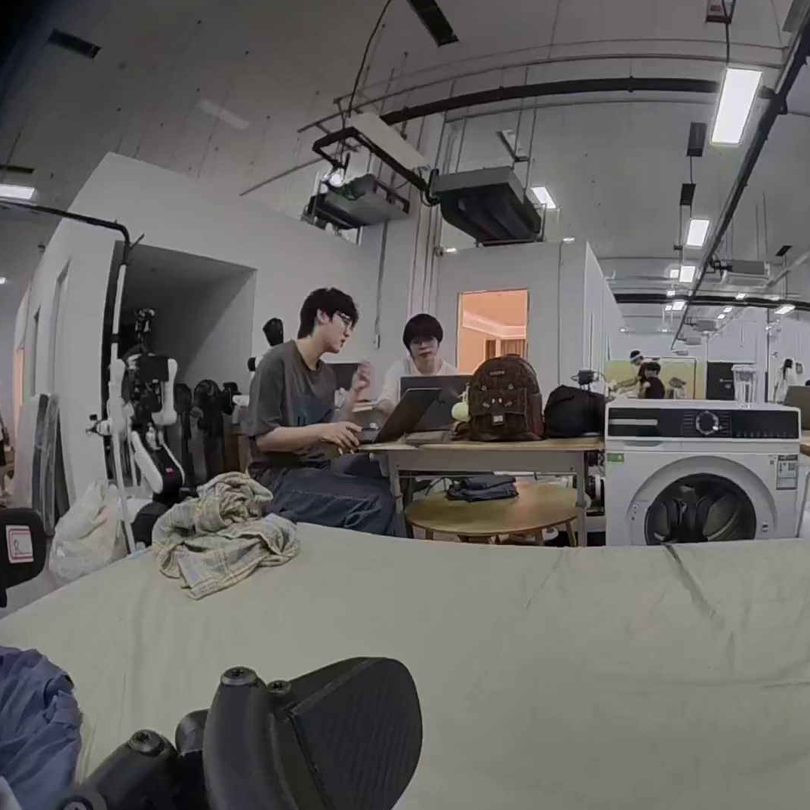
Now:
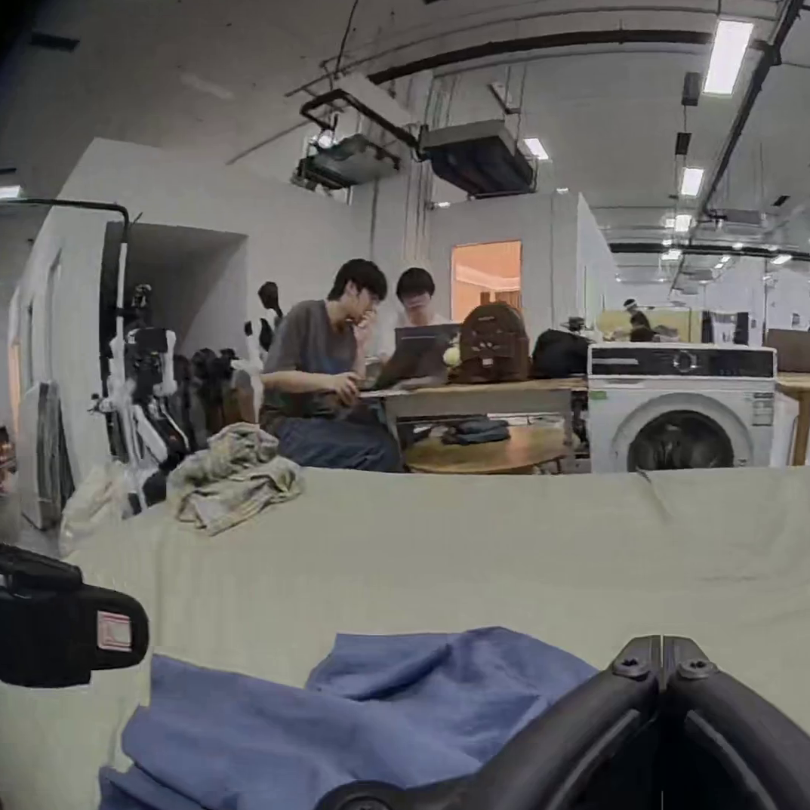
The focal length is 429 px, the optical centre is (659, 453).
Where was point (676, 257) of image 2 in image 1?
[680, 307]
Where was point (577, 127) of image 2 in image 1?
[585, 177]
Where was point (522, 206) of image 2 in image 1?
[530, 254]
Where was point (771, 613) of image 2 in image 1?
out of view
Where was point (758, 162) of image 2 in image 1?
[761, 212]
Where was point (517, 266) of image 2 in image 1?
[524, 314]
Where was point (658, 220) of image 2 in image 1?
[663, 270]
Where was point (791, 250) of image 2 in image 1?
[794, 299]
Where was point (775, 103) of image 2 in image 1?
[779, 152]
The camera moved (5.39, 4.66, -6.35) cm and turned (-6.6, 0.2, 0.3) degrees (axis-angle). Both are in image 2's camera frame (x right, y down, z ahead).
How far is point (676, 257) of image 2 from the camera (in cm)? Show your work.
Same point in image 1: (680, 307)
Lens distortion: too large to triangulate
Depth ≈ 767.6 cm
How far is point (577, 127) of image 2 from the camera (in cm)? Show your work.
Same point in image 1: (585, 177)
Lens distortion: too large to triangulate
Depth ≈ 594.7 cm
